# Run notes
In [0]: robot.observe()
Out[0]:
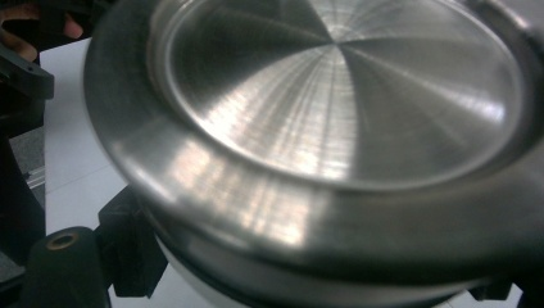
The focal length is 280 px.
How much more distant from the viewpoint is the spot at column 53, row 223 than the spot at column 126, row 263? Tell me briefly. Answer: 13.6 centimeters.
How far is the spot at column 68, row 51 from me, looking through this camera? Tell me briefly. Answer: I'd estimate 36.1 centimeters.
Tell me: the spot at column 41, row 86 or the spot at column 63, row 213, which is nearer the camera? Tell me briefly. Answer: The spot at column 41, row 86 is nearer.
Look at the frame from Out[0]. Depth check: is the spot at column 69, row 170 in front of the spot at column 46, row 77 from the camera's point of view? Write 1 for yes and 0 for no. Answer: 0
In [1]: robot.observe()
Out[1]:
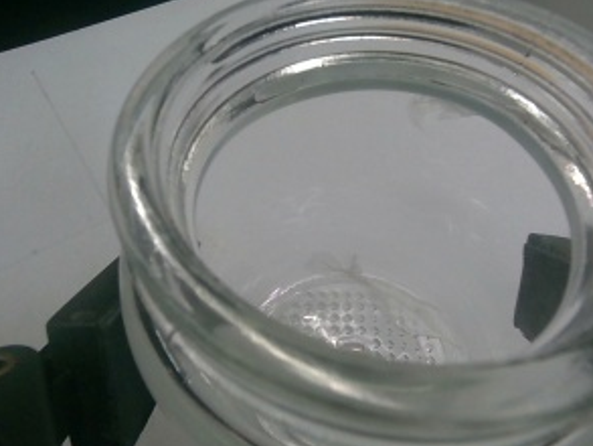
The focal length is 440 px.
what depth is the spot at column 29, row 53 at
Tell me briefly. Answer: Maybe 37.7 centimeters.
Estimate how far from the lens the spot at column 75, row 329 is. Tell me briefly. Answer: The spot at column 75, row 329 sits about 6.6 centimeters away.
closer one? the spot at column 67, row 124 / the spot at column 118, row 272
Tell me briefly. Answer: Going with the spot at column 118, row 272.
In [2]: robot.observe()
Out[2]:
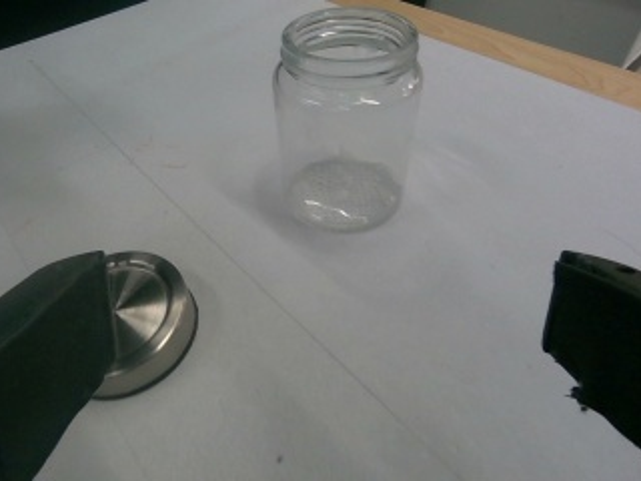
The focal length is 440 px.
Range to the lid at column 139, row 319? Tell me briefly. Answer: Close to 19.9 centimeters.
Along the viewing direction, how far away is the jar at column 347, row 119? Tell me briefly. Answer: Its depth is about 21.3 centimeters.
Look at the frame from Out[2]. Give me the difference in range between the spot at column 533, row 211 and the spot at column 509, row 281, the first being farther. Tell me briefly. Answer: My estimate is 3.5 centimeters.
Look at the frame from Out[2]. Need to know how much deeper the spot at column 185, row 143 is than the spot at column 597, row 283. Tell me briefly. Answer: Around 24.0 centimeters deeper.
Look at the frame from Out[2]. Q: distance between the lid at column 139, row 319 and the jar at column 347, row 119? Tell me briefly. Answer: 13.8 centimeters or so.
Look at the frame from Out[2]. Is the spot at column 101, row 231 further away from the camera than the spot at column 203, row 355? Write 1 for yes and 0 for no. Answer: 1
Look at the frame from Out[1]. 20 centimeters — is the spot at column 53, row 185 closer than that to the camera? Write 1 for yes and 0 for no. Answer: 0
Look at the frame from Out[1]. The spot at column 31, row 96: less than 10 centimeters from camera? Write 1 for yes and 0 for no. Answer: 0
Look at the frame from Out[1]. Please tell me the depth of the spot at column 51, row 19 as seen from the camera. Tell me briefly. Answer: Maybe 41.7 centimeters.
